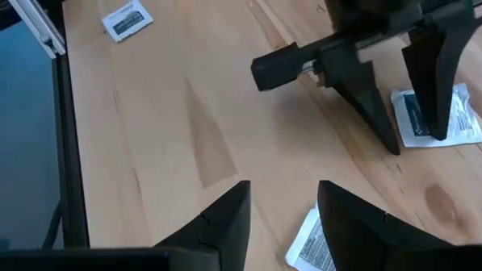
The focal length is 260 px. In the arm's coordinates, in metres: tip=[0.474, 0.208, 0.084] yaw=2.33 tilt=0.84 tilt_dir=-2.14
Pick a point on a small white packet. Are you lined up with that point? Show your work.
Small white packet: pixel (465, 132)
Where the gripper would land if lowered vertically: (309, 222)
Gap right in the image: about 0.117 m
Gap up in the image: about 0.060 m
Image right, in the arm's axes = (cos(yaw), sin(yaw)) = (cos(2.33), sin(2.33)) = (-0.688, 0.725)
Image up, in the arm's axes = (-sin(yaw), cos(yaw)) = (-0.725, -0.688)
Move = gap right * image right + gap up * image up = 0.117 * (-0.688, 0.725) + 0.060 * (-0.725, -0.688) = (-0.124, 0.044) m
Goal = tip + move = (0.474, 0.208) + (-0.124, 0.044) = (0.350, 0.252) m
Distance to move = sqrt((-0.124)^2 + 0.044^2) = 0.132 m
Lined up (within 0.02 m)? 0.132 >= 0.02, so no
